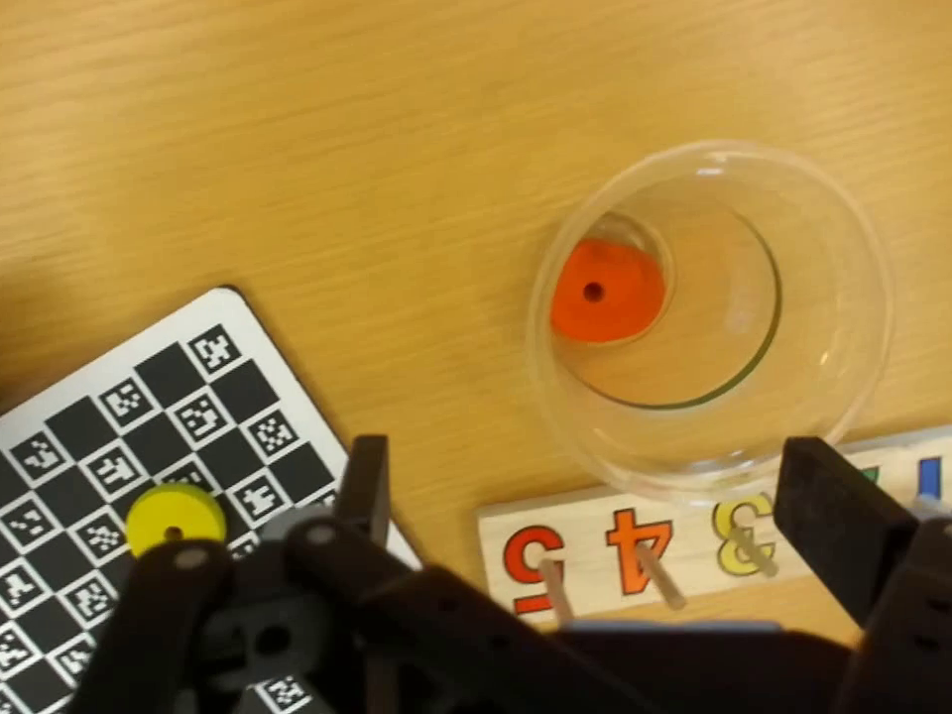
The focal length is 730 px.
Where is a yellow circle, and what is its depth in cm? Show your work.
Pixel: (175, 512)
Endpoints: (126, 525), (219, 507)
Apparent size = sqrt((219 - 126)^2 + (525 - 507)^2) = 95 px
Physical size: about 3.5 cm
Depth = focal length * physical size / apparent size = 730 * 3.5 / 95 = 26.9 cm
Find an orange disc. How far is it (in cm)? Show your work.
Pixel: (611, 286)
Endpoints: (557, 283), (662, 305)
Apparent size = sqrt((662 - 557)^2 + (305 - 283)^2) = 107 px
Physical size: about 4.4 cm
Depth = focal length * physical size / apparent size = 730 * 4.4 / 107 = 30.0 cm
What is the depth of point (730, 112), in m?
0.277
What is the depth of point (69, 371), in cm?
28.7
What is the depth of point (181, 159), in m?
0.270
